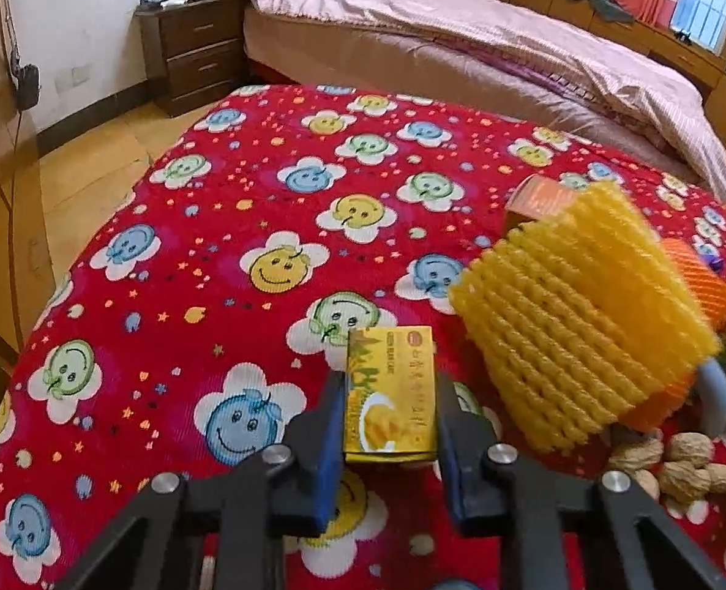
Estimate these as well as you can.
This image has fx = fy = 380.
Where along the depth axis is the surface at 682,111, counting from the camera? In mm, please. 554 millimetres
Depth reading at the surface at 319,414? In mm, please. 92 millimetres
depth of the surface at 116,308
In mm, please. 146 millimetres
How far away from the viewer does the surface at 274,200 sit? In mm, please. 200 millimetres
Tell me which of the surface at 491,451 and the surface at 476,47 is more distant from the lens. the surface at 476,47
